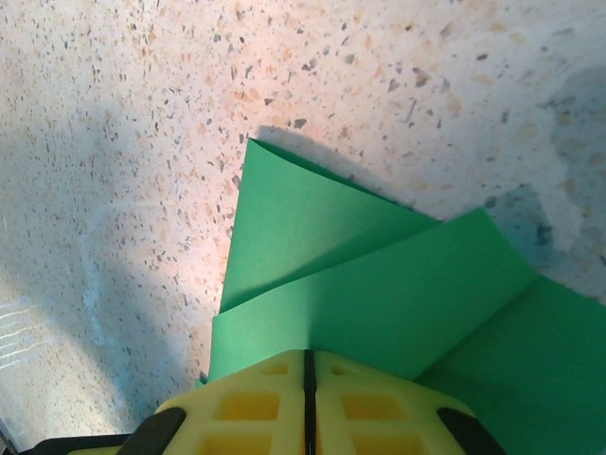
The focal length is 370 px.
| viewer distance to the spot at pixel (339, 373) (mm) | 75 |
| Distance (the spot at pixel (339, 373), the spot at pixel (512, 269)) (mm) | 38 |
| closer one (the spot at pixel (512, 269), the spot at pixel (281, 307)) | spot at pixel (512, 269) |
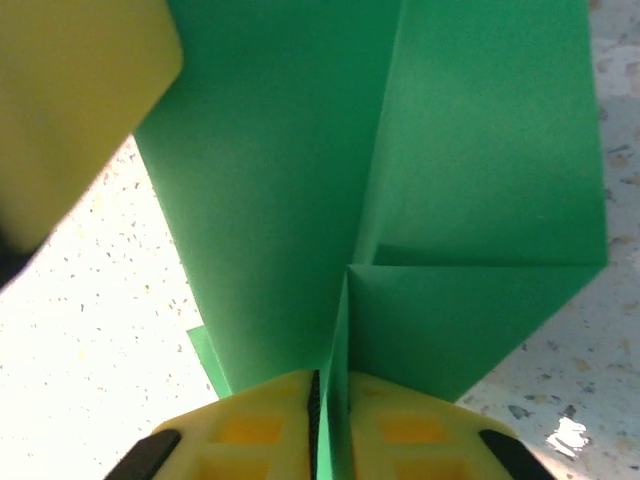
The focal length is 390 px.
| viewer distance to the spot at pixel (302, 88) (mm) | 82 |
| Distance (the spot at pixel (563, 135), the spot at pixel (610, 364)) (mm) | 47 |
